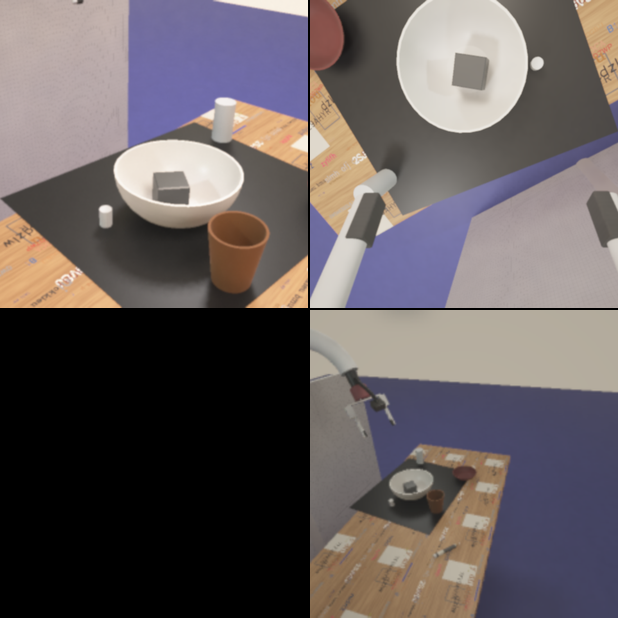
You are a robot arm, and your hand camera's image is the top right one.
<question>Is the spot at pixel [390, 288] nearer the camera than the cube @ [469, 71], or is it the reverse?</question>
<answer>the cube @ [469, 71]</answer>
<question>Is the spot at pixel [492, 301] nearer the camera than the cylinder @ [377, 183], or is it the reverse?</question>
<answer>the cylinder @ [377, 183]</answer>
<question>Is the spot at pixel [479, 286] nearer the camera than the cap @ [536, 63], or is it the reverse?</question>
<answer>the cap @ [536, 63]</answer>
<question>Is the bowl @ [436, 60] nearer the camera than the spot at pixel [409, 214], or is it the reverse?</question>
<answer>the bowl @ [436, 60]</answer>
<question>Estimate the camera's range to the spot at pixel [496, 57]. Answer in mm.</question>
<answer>364 mm</answer>
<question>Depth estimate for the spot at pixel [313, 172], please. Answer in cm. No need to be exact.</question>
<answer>51 cm</answer>
